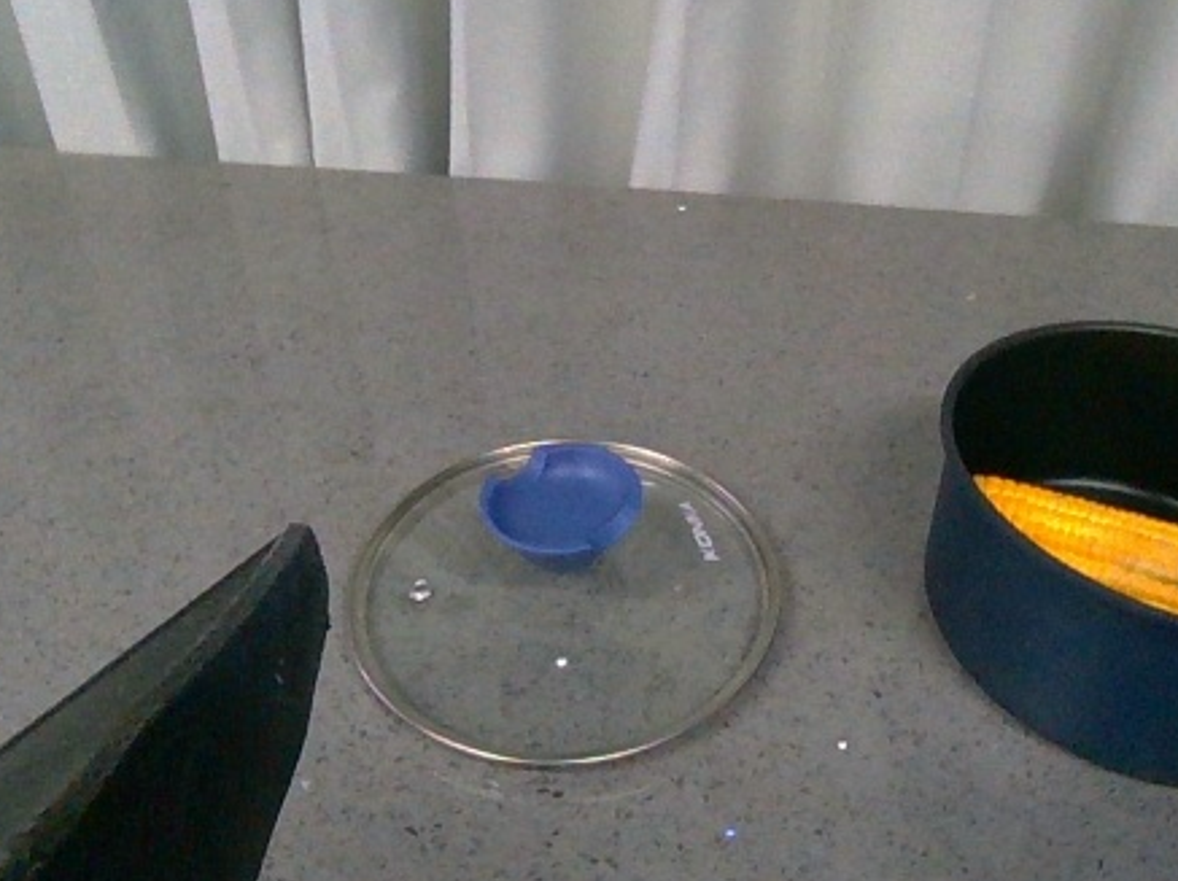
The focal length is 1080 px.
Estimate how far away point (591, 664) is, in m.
0.40
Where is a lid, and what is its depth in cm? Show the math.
Pixel: (562, 604)
Endpoints: (349, 603), (780, 603)
Size in the image = 780 - 349 = 431 px
Actual size ~ 16.7 cm
Distance from the camera = focal length * actual size / size in the image = 1080 * 16.7 / 431 = 41.8 cm
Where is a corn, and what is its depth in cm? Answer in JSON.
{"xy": [1130, 550], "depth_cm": 39.6}
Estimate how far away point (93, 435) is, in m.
0.51
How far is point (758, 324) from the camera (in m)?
0.60
